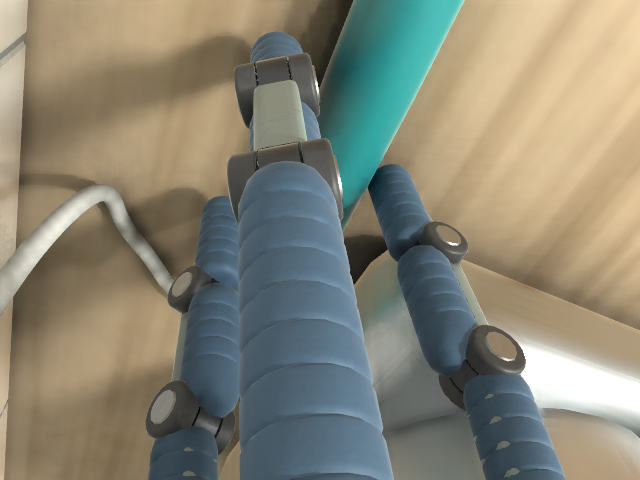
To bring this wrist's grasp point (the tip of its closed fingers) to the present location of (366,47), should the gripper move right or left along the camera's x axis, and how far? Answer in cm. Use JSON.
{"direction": "right", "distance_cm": 1.9}

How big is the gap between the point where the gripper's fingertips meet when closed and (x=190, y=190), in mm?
56

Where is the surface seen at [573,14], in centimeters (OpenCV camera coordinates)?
(8.1, -7.2, 17.3)

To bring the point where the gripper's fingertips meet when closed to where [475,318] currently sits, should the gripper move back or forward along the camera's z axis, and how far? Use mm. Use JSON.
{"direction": "back", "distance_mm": 32}

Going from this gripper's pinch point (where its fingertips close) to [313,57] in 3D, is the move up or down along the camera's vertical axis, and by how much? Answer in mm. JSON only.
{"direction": "up", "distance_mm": 40}

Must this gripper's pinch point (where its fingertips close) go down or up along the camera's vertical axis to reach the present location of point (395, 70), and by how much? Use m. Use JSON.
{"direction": "up", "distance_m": 0.027}

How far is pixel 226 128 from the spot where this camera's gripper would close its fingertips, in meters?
0.038

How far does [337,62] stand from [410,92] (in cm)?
2.3

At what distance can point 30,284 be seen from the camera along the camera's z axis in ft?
0.776

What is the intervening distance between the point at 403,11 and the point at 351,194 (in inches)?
2.33

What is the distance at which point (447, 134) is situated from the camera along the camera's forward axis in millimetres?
198

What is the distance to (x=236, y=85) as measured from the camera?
0.396 ft

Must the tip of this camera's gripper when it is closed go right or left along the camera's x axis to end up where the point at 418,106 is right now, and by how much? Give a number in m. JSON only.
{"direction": "right", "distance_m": 0.041}

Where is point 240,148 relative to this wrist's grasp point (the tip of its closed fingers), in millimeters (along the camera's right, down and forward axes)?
(-23, -13, 24)

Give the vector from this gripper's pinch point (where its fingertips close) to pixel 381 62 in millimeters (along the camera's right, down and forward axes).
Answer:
(23, -29, -24)

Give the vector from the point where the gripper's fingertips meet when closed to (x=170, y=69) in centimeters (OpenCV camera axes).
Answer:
(-4.3, -3.6, 0.5)

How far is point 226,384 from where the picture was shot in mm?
135

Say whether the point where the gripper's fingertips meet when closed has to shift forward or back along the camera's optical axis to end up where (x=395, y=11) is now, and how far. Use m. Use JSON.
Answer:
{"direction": "back", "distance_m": 0.032}

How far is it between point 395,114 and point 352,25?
28 millimetres

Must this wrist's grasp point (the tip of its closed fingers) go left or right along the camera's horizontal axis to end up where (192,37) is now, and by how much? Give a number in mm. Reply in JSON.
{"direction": "left", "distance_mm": 35}
